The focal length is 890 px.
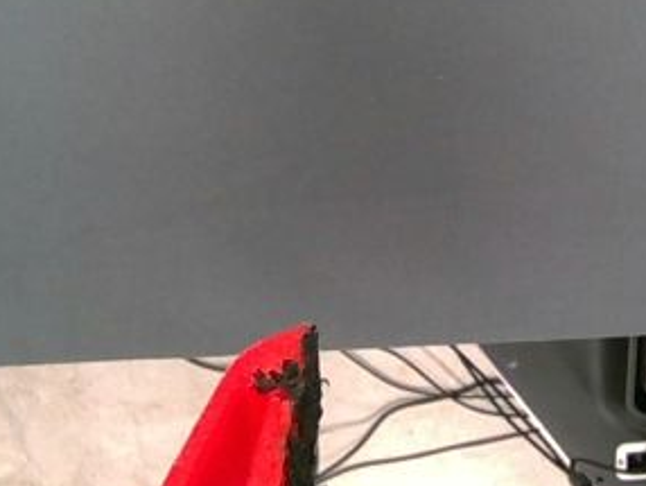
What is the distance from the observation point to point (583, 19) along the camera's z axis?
265 millimetres

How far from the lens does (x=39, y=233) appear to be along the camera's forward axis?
32.2 cm

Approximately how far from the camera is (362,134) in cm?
29.2

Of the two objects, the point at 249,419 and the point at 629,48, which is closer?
the point at 249,419

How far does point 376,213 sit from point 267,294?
5.2cm

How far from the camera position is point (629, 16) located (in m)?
0.263

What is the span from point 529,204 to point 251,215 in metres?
0.096

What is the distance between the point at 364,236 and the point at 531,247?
0.195ft

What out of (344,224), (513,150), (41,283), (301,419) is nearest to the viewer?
(301,419)

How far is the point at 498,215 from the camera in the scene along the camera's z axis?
30.4cm

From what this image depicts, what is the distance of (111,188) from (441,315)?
0.125m

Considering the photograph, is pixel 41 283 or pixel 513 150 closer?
pixel 513 150

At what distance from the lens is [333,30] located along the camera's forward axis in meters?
0.275

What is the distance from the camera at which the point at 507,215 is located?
0.304m

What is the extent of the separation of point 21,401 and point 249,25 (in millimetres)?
1344

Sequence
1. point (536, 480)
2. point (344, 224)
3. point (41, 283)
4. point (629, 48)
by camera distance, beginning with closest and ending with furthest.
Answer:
point (629, 48) → point (344, 224) → point (41, 283) → point (536, 480)

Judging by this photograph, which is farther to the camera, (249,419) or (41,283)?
(41,283)

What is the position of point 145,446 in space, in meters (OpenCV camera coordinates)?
(-0.287, 0.332, 1.533)

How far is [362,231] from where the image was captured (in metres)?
0.312

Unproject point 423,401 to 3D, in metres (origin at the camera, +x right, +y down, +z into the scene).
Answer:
(0.165, 0.253, 1.442)

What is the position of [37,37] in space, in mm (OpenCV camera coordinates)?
(-90, -65, 285)

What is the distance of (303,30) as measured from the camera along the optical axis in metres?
0.276

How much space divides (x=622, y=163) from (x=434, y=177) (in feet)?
0.210
